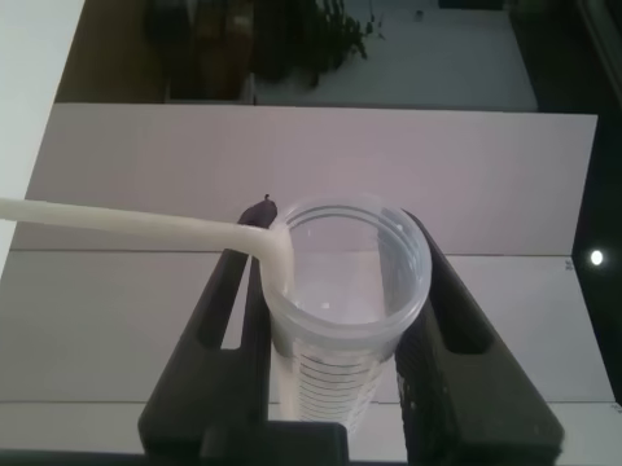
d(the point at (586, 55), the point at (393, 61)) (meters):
1.55
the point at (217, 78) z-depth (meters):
3.48
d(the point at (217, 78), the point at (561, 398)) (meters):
3.27
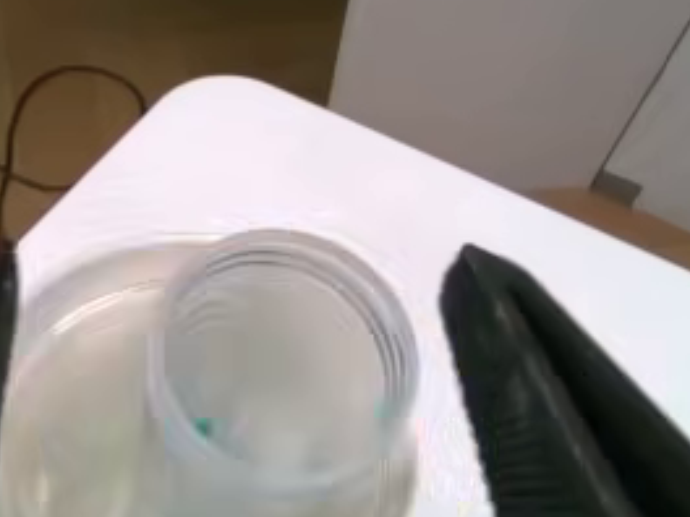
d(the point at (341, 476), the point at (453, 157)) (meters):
1.12
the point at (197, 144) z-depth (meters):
0.30
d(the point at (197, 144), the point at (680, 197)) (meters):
1.10
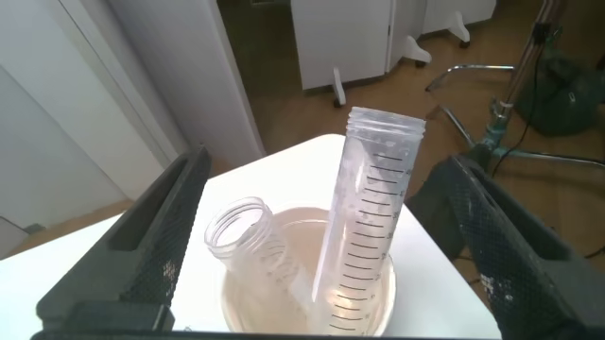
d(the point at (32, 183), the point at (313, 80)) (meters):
1.16
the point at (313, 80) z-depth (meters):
1.42
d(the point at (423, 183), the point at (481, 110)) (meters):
0.53
